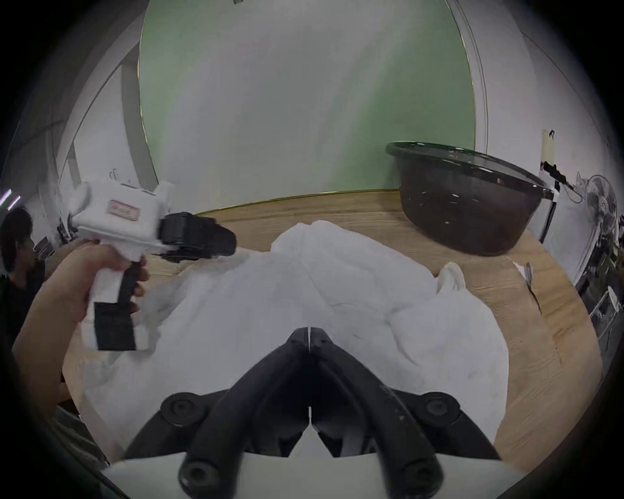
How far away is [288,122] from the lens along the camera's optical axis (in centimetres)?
42.7

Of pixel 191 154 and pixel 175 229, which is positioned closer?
pixel 175 229

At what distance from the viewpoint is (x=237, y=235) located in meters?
0.403

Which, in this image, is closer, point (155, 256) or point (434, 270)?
point (434, 270)

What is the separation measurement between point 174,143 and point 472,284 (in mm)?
849

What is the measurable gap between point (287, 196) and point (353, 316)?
46.2 cm

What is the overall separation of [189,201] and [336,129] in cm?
55.5

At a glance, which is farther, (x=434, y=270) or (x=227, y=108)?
(x=227, y=108)

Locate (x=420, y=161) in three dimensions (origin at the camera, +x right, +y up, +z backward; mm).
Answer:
(160, 131, -223)

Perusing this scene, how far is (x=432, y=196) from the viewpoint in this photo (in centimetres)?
24.5

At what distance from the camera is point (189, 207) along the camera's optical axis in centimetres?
58.1

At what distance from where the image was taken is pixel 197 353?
0.478ft

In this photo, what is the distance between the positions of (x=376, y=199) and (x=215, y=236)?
16.16 inches

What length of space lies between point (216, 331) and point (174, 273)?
0.770 ft

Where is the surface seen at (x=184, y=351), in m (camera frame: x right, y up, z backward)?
(-0.137, -0.108, -0.146)

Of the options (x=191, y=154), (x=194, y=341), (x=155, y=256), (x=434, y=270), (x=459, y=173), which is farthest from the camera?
(x=191, y=154)

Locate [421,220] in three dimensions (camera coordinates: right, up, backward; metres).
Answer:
(0.202, 0.054, -0.302)

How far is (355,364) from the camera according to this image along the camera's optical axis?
68 millimetres

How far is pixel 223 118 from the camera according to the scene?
0.414 m

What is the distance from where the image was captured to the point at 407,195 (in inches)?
12.57

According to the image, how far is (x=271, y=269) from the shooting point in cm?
23.7

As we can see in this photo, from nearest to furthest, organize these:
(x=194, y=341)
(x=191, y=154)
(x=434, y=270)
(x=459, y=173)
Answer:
(x=194, y=341) < (x=459, y=173) < (x=434, y=270) < (x=191, y=154)

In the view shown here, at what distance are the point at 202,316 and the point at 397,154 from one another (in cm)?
38.1
